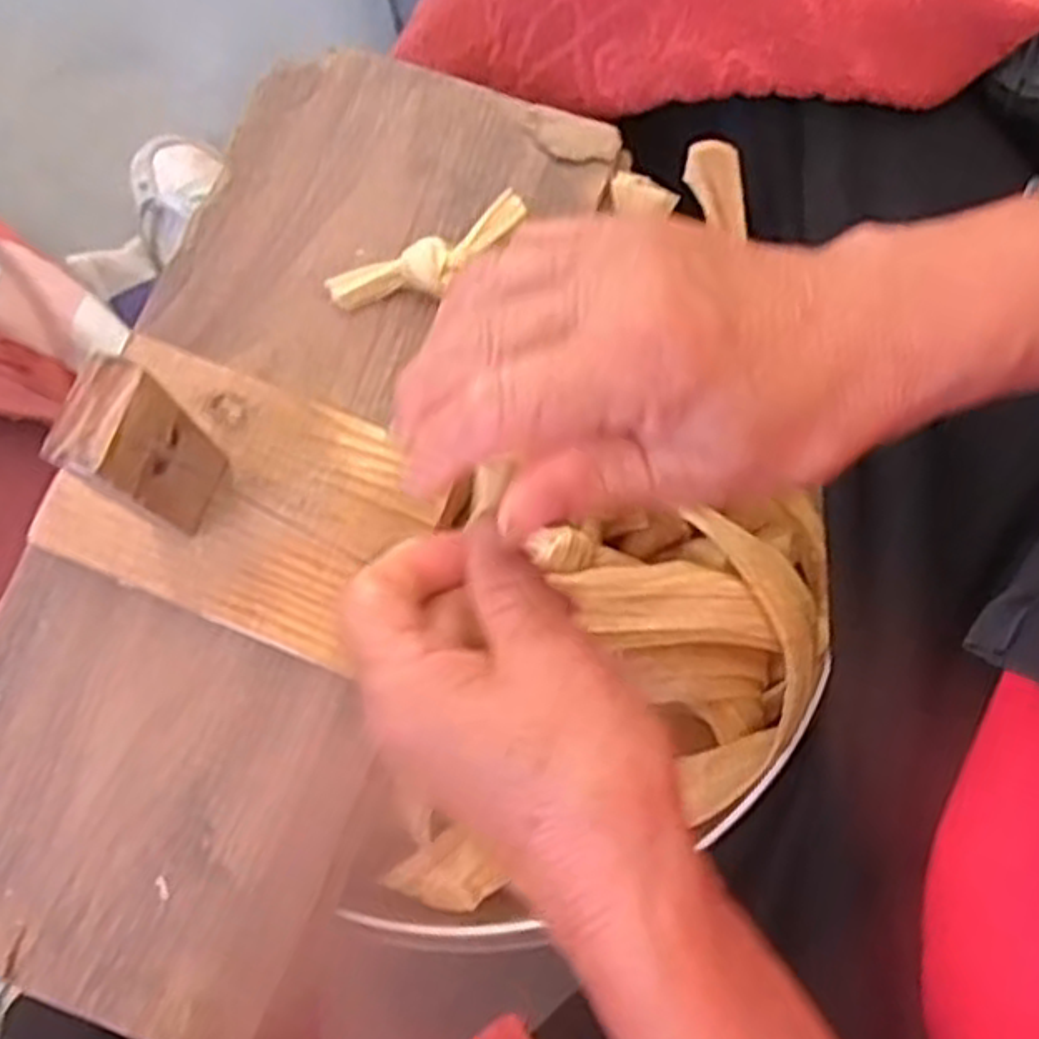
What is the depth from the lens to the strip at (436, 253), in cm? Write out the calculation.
Edges: (337, 306), (528, 210)
True size across the view ≈ 8.5 cm
Apparent size = √((528 - 337)² + (306 - 210)²) = 214 px
Focal length ≈ 1060 px
Depth = focal length × true size / apparent size = 1060 × 8.5 / 214 = 42.1 cm
